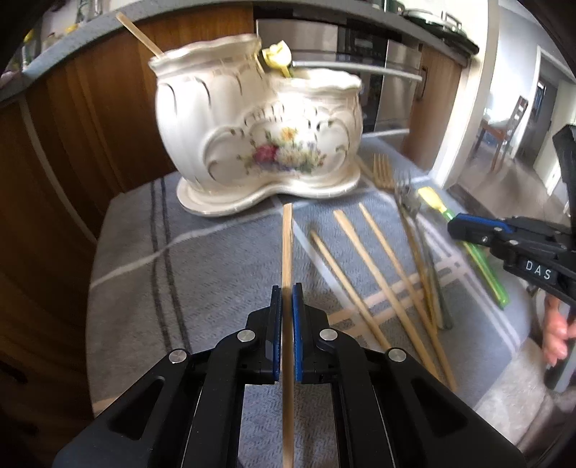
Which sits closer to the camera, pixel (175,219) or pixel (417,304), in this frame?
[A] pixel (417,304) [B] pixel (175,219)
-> [A]
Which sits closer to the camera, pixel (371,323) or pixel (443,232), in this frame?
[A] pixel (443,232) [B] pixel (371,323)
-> [B]
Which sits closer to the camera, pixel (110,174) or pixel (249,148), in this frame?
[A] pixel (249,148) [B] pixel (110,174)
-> [A]
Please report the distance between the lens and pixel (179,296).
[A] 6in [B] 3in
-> [A]
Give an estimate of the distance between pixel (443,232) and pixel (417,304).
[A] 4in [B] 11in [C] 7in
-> [A]
